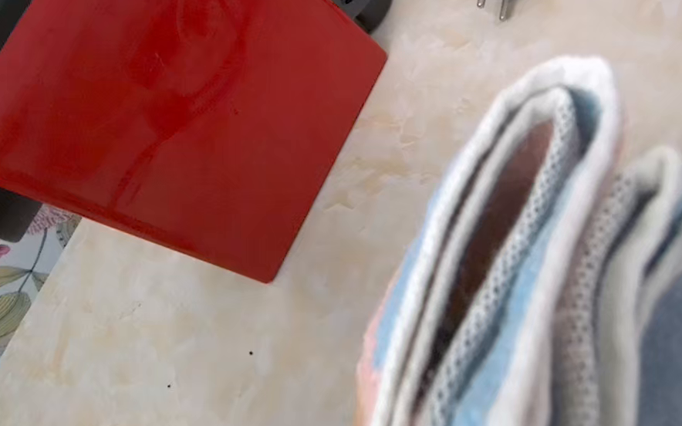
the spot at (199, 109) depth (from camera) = 13in
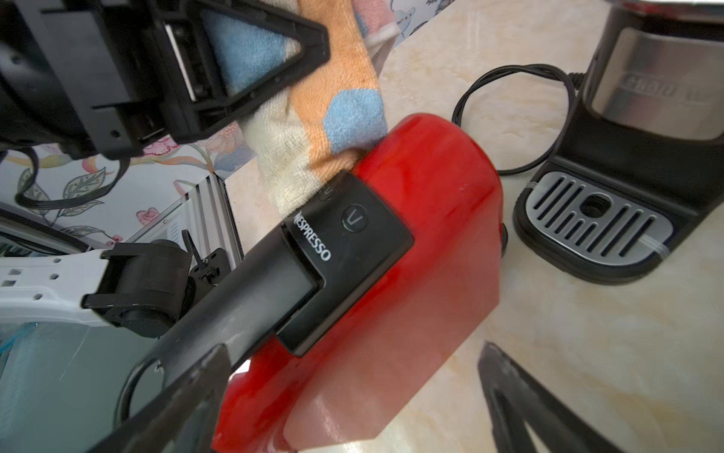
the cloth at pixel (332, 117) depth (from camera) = 5in
